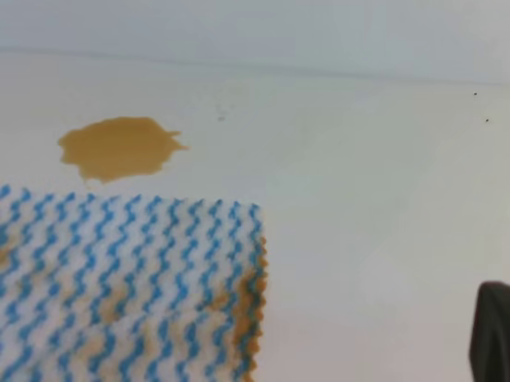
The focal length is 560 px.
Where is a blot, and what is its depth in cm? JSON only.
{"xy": [118, 148], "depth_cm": 43.5}
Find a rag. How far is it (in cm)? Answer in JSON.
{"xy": [121, 290], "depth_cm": 31.8}
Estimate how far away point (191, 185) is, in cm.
40.9
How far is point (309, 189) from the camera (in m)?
0.424
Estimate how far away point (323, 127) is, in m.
0.500
